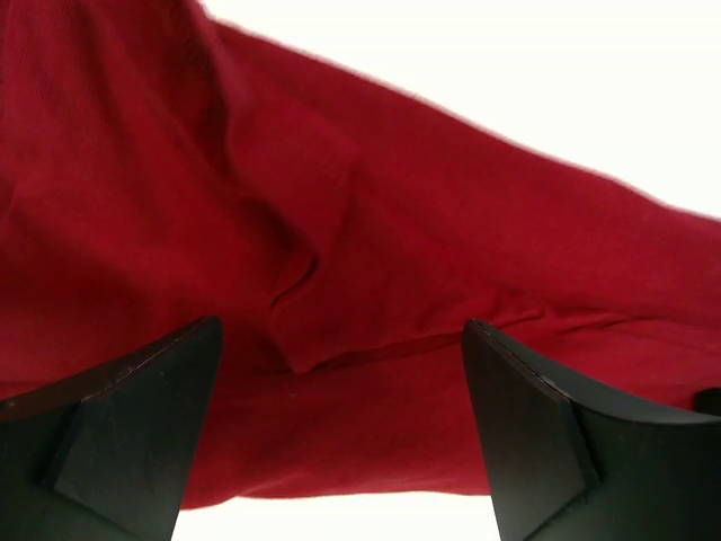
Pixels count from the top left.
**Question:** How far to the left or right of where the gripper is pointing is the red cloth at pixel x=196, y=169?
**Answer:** left by 5.1 centimeters

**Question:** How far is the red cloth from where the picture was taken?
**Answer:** 15.2 centimeters

